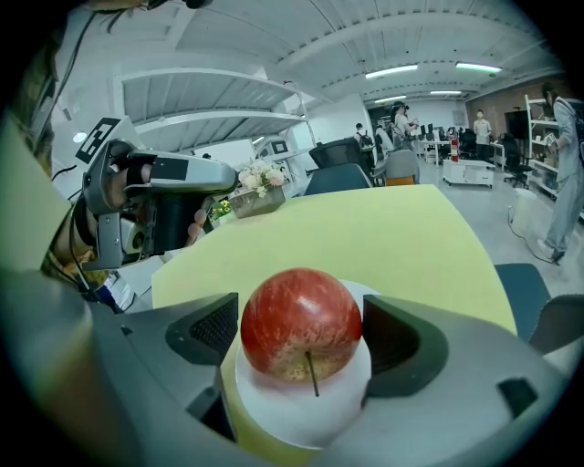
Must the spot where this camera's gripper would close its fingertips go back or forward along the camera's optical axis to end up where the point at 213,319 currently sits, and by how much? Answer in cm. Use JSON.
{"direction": "back", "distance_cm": 4.7}

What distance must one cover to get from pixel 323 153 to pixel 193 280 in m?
1.19

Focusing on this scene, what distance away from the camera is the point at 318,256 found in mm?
224

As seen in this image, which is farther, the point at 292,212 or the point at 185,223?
the point at 292,212

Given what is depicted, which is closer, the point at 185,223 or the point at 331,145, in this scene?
the point at 185,223

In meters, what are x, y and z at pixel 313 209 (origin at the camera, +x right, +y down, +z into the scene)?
(0.053, -0.063, 0.420)

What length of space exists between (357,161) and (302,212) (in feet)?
2.73

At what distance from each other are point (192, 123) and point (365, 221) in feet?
3.80

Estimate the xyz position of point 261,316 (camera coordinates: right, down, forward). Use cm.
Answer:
(-1.7, 4.3, 6.1)

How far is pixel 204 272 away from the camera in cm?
28.1

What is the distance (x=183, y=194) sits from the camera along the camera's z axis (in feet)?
0.38

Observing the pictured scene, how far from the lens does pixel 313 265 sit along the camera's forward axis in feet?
0.69

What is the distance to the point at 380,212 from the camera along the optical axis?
0.929 feet

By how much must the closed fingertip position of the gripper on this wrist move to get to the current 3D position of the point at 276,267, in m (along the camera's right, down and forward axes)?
(-0.026, 0.012, 0.123)

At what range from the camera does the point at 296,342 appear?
0.06 m

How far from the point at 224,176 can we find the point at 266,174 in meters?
0.33

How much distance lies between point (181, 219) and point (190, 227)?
0.045 ft

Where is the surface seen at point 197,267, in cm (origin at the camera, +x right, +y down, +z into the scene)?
(-26.0, 10.0, 31.1)

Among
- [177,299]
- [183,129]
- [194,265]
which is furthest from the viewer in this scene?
[183,129]

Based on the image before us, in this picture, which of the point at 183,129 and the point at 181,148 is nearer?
the point at 183,129

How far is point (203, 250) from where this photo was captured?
0.40 meters

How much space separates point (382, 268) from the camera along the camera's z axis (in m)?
0.16

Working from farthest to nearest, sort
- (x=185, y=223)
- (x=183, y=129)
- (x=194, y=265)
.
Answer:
1. (x=183, y=129)
2. (x=194, y=265)
3. (x=185, y=223)

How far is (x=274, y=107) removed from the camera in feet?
5.64

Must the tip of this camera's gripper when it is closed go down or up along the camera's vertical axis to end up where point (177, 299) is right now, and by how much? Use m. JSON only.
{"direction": "down", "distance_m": 0.092}

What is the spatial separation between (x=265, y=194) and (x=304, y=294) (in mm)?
460

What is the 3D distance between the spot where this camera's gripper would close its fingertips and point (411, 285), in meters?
0.14
